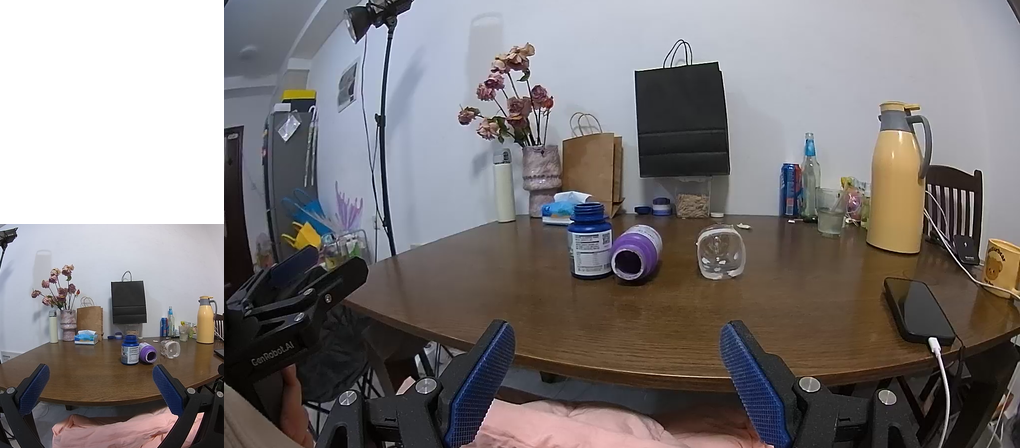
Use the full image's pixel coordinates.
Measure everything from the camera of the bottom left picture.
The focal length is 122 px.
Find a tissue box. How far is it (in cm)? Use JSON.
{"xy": [86, 338], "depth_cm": 74.1}
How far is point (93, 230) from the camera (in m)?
0.901
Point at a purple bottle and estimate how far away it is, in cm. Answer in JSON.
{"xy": [148, 352], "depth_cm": 36.5}
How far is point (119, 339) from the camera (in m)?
0.934
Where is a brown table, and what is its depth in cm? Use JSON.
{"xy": [82, 373], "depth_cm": 33.6}
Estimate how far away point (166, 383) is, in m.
0.077
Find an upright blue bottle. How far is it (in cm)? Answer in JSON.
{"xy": [130, 350], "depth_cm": 37.8}
